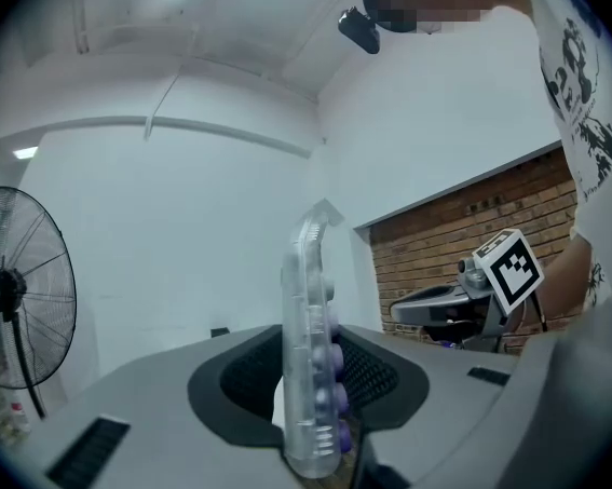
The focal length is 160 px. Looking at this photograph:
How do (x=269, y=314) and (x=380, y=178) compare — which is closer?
(x=269, y=314)

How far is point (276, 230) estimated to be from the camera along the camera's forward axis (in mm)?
1071

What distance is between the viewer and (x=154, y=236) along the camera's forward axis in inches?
26.51

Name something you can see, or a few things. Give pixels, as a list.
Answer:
- calculator [312, 339]

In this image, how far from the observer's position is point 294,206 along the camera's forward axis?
1.200 metres

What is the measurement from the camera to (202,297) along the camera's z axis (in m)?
0.734

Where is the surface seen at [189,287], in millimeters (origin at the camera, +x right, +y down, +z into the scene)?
(-594, 218, 713)

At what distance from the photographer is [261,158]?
116.7 centimetres

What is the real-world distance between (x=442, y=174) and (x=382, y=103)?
0.795 m

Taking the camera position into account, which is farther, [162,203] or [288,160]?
[288,160]

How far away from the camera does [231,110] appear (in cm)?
107.2

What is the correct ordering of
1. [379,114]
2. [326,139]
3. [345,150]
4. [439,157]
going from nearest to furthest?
[439,157] → [379,114] → [345,150] → [326,139]

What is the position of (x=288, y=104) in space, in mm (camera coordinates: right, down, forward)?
(-191, -1548, 1473)

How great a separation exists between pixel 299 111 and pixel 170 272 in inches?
75.89

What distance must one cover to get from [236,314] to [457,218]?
4.497ft

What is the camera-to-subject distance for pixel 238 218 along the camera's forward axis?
951 millimetres

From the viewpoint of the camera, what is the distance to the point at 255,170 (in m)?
1.108

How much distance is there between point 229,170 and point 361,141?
40.96 inches
